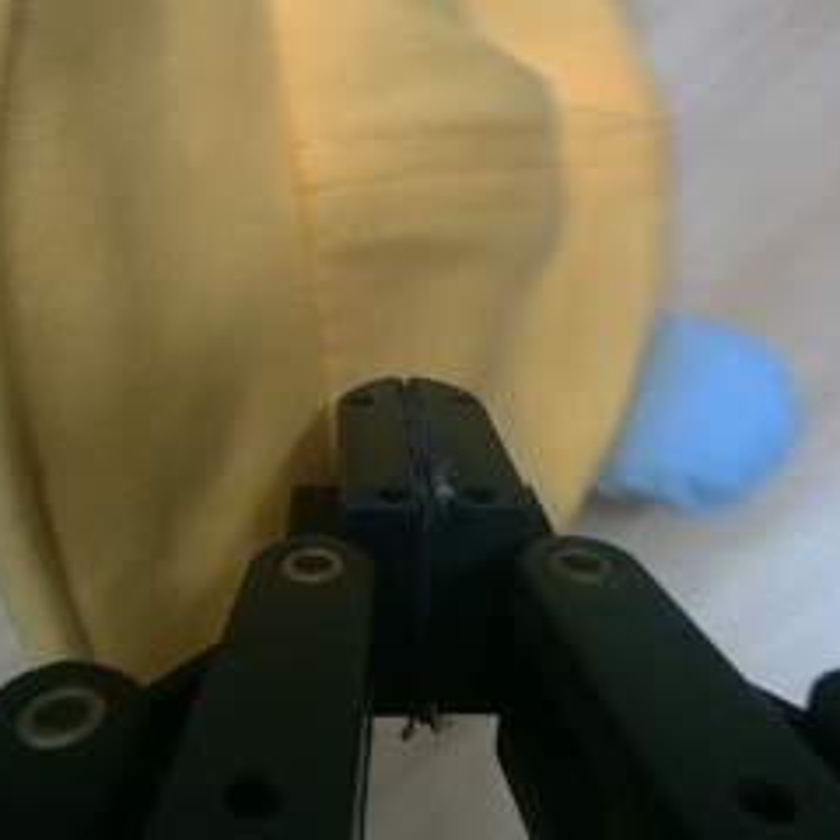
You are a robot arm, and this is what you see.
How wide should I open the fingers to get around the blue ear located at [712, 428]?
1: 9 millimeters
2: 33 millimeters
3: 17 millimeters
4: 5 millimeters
2
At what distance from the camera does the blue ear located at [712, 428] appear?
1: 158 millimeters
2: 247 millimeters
1
